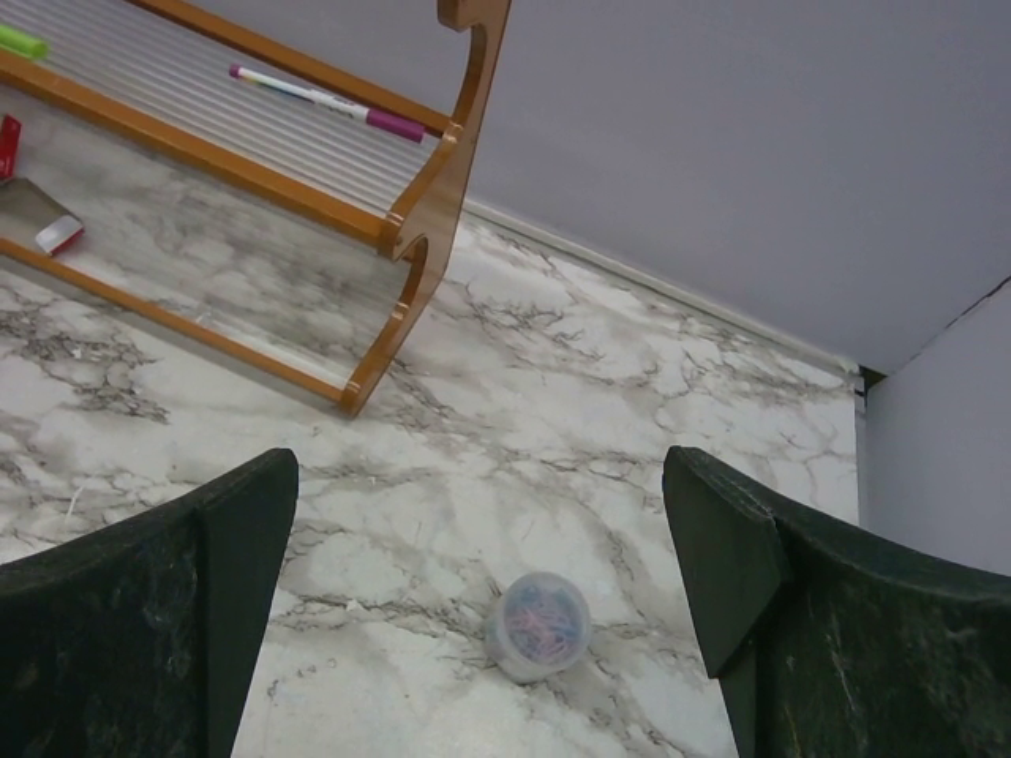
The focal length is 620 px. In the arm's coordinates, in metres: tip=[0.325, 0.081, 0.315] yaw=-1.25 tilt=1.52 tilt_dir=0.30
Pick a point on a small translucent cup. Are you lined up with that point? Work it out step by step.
Small translucent cup: pixel (539, 622)
Where the gripper would land, going straight down: (379, 693)
Gap right in the picture ≈ 0.092 m
Gap up in the picture ≈ 0.036 m
Picture right, in the arm's axes = (cos(yaw), sin(yaw)) = (cos(-1.25), sin(-1.25)) = (0.315, -0.949)
Picture up, in the arm's axes = (-sin(yaw), cos(yaw)) = (0.949, 0.315)
Move = gap right × picture right + gap up × picture up = 0.092 × (0.315, -0.949) + 0.036 × (0.949, 0.315) = (0.063, -0.076) m
Target = tip + move = (0.325, 0.081) + (0.063, -0.076) = (0.388, 0.005) m
Length of the move = √(0.063² + (-0.076)²) = 0.099 m
Lined up (within 0.02 m)? 0.099 ≥ 0.02, so no
